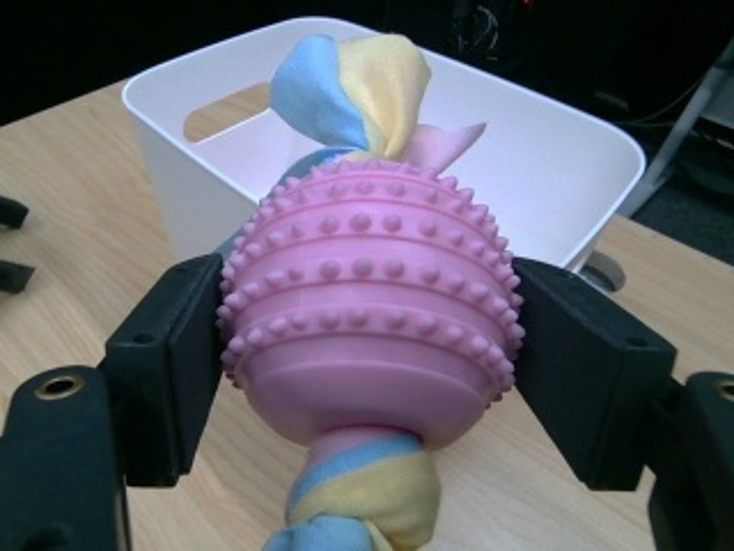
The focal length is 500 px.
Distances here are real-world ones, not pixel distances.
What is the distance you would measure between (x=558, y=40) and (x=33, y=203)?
147.1cm

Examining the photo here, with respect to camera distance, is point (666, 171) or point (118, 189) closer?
point (118, 189)

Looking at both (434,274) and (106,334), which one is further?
(106,334)

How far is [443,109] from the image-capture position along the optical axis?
1.134ft

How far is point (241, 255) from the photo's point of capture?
8.7 cm

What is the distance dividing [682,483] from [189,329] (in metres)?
0.071

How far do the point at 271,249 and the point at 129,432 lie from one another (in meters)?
0.035

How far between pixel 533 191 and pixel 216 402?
24.2 centimetres

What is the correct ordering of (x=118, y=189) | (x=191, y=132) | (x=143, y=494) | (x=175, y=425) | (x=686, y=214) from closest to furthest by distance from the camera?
(x=175, y=425), (x=143, y=494), (x=118, y=189), (x=191, y=132), (x=686, y=214)

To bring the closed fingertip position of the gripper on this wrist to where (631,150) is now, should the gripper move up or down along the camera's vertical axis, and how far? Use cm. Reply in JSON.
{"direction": "up", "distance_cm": 7.1}

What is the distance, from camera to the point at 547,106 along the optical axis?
0.988 feet

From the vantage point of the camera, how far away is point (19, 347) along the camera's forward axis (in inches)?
12.70

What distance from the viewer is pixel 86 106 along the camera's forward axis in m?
0.532

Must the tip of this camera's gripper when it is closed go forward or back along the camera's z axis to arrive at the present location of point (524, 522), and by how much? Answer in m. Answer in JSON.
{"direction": "forward", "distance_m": 0.166}

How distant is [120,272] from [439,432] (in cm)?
35.8

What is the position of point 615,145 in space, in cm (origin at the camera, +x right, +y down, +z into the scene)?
(13.4, -7.0, 28.1)

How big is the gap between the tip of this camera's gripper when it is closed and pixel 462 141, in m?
0.061

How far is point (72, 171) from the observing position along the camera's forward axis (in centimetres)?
45.4

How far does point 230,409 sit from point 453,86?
0.254 m

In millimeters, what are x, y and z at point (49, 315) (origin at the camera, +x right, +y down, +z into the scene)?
(-230, 29, 342)

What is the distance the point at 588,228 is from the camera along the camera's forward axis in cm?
29.9

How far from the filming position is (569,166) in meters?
0.306

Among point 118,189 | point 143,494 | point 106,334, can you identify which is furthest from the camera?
point 118,189

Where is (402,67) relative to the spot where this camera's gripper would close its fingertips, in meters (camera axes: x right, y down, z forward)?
(0.009, -0.055, 0.005)

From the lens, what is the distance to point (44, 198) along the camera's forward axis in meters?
0.426

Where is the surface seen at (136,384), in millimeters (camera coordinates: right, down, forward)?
(-32, 15, 66)
